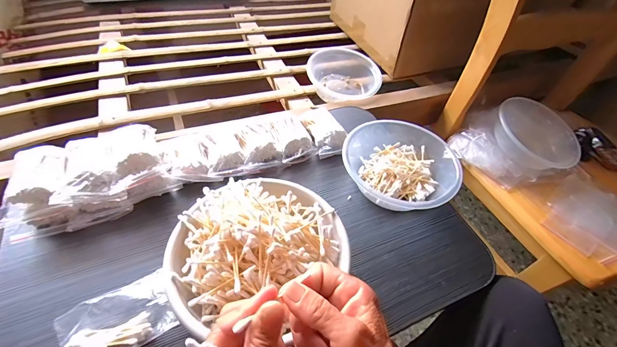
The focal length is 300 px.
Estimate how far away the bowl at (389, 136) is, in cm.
46.9
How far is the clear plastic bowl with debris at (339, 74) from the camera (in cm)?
70.7
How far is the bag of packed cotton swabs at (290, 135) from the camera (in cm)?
51.5
